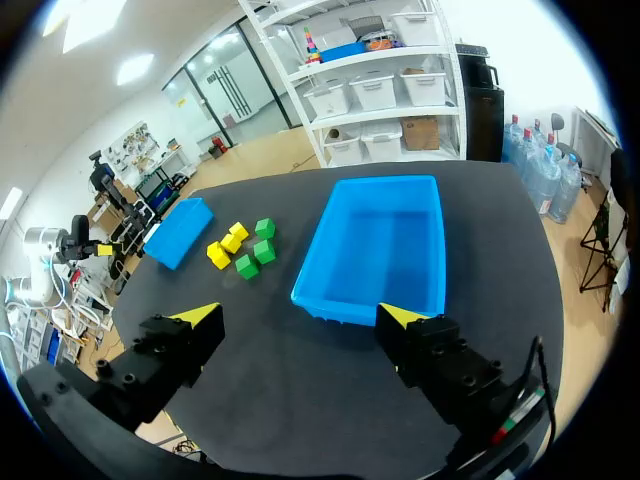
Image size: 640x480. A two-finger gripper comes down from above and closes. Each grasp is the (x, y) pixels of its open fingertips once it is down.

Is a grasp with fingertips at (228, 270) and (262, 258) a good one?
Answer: No

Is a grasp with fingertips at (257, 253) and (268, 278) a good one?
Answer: No

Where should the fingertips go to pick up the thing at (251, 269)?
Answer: [[247, 285], [252, 255]]

